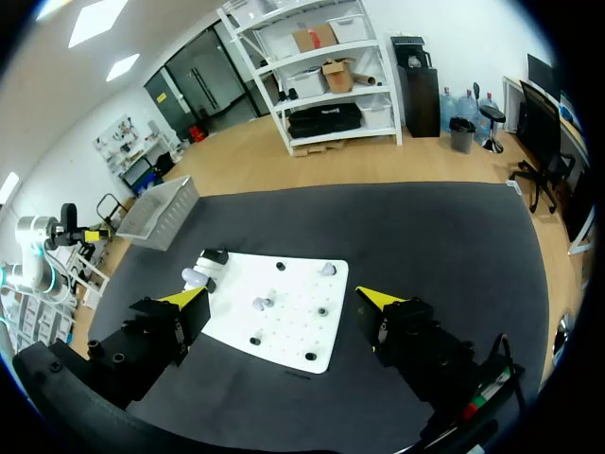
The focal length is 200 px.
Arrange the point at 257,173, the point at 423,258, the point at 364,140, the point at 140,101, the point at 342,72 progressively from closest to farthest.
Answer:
the point at 423,258 < the point at 342,72 < the point at 364,140 < the point at 257,173 < the point at 140,101

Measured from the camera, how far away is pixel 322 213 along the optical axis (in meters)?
0.36

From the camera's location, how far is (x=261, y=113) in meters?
3.51

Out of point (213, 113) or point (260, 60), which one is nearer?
point (260, 60)

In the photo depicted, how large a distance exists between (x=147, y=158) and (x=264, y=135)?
2599 mm

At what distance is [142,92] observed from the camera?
9.389 ft

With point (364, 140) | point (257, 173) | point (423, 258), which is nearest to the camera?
point (423, 258)

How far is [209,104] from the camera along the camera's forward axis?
11.241 ft

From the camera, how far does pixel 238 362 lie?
0.23 meters

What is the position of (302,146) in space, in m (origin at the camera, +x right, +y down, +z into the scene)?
(0.145, -0.810, 2.062)

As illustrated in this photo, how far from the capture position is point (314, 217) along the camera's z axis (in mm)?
362

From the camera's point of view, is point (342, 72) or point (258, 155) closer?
point (342, 72)

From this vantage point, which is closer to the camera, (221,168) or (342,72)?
(342,72)

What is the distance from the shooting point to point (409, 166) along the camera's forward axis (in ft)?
4.48

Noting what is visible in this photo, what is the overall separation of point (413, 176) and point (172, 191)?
153.0cm

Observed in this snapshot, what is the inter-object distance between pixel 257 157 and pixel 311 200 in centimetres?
214.6

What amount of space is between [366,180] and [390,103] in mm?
799

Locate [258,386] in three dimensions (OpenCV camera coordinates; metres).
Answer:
(-0.041, 0.221, 0.197)

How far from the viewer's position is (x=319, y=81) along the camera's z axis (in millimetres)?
1366

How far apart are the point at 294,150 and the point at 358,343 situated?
2060 mm

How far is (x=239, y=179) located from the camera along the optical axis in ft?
7.09

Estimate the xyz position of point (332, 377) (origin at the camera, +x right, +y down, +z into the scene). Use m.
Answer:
(0.051, 0.187, 0.180)

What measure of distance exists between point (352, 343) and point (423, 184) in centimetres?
30.0
